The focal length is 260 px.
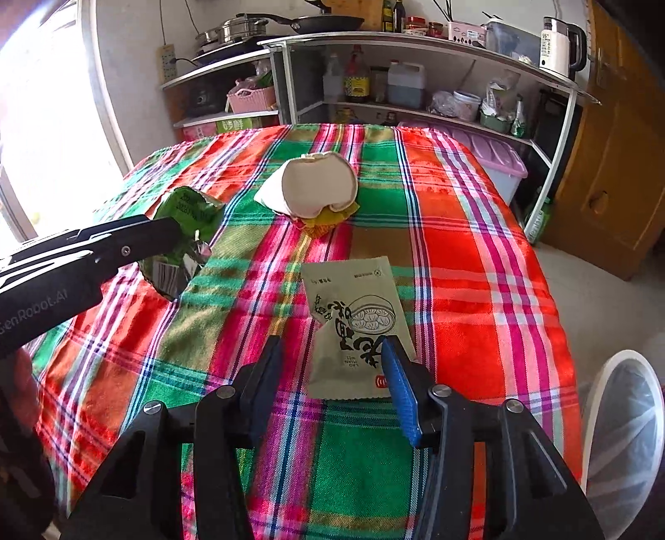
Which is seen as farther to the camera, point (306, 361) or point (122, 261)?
point (306, 361)

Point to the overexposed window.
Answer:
(38,125)

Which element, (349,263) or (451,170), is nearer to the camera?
(349,263)

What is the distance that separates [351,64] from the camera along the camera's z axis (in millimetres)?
801

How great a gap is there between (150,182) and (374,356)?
0.388 m

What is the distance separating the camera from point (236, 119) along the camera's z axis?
936 millimetres

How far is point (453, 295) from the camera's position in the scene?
14.2 centimetres

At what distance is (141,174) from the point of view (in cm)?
32.8

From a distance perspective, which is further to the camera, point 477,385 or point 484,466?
point 477,385

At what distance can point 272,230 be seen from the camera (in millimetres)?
194

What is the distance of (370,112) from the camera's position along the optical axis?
3.315 feet

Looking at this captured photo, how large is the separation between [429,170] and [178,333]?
10.70 inches

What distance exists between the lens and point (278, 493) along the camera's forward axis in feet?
0.270

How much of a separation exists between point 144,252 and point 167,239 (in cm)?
1.6

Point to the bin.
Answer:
(624, 436)

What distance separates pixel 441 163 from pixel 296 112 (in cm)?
81.6

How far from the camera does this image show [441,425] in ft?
0.206

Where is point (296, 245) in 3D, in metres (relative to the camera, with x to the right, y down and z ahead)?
(-0.024, -0.024, 0.180)

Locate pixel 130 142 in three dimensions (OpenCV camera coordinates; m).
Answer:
(-0.959, -0.658, 0.812)
